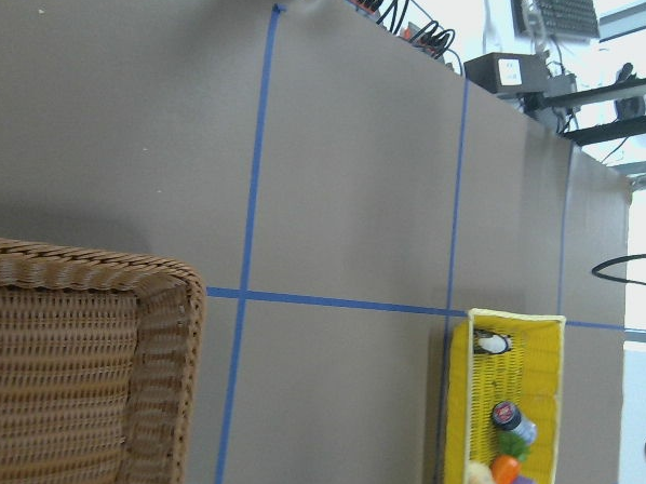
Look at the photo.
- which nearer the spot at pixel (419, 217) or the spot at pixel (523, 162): The spot at pixel (419, 217)
